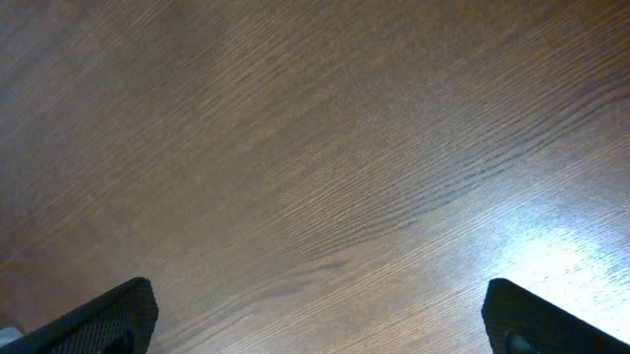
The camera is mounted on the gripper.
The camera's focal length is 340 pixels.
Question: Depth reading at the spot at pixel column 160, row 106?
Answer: 30.9 cm from the camera.

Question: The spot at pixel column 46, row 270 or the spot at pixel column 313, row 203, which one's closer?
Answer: The spot at pixel column 313, row 203.

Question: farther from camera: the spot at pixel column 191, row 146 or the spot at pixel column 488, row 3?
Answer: The spot at pixel column 191, row 146 is deeper.

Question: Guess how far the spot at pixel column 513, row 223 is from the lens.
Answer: 28.7 cm.

